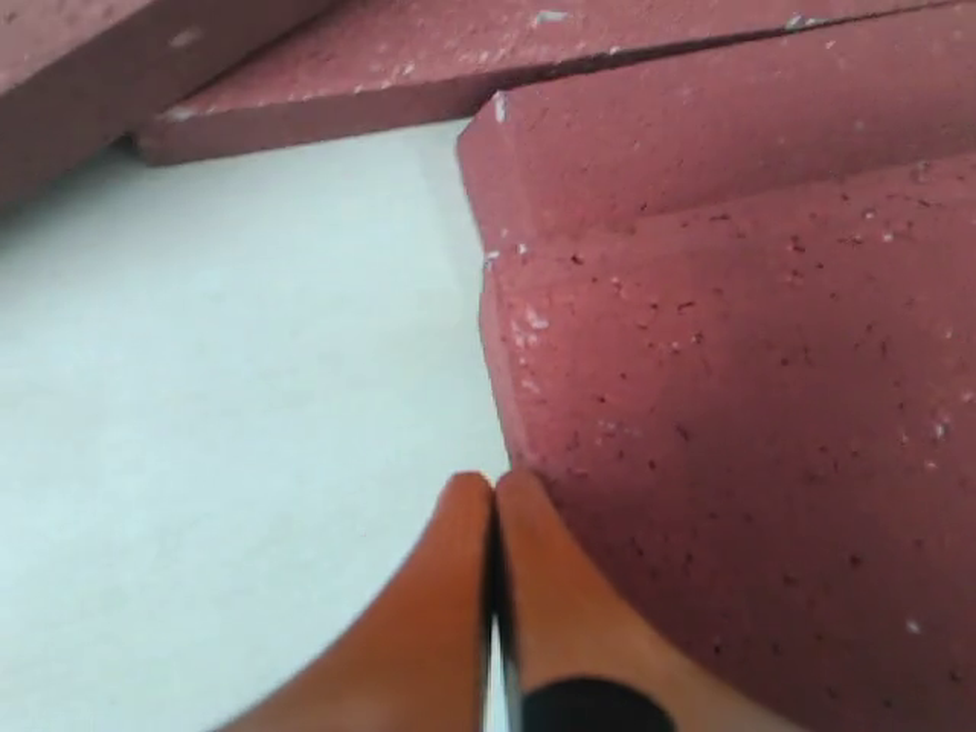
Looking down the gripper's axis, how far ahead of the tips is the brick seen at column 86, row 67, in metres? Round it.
~0.08m.
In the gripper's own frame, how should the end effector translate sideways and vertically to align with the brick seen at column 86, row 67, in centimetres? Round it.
Left: 9cm and up: 7cm.
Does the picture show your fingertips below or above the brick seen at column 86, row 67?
Below.
